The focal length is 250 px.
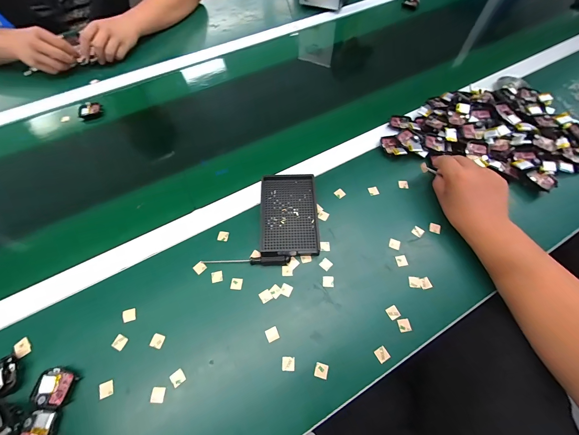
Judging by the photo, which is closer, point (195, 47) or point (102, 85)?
point (102, 85)

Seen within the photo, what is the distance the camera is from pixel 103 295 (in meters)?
0.359

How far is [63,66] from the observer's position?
0.584m

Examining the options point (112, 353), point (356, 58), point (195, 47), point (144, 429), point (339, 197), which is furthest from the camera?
point (356, 58)

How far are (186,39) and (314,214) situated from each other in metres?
0.760

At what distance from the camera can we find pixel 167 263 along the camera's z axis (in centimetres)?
37.9

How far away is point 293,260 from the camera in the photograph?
1.247ft

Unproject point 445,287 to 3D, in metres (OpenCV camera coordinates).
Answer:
(0.225, 0.101, 0.360)

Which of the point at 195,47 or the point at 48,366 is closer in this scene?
the point at 48,366

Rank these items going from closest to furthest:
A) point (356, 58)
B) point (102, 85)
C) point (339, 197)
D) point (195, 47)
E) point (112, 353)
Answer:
point (112, 353), point (339, 197), point (102, 85), point (195, 47), point (356, 58)

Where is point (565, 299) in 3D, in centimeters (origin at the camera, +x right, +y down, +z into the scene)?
(33.9, 10.0, 30.7)

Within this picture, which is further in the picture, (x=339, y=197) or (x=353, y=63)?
(x=353, y=63)

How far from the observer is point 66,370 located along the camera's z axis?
311 millimetres

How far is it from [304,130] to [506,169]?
1.324 feet

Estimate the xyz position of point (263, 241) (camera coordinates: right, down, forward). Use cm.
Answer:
(-3.9, 3.7, 38.0)

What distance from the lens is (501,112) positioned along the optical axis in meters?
0.468

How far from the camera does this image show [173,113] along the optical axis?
101.3 cm

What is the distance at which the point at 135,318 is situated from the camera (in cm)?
34.4

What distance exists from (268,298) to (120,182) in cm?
97.4

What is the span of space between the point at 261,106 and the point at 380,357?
3.711 feet

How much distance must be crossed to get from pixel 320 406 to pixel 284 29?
80.9 cm

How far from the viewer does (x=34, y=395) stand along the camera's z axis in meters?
0.296

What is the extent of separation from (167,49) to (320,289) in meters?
0.820
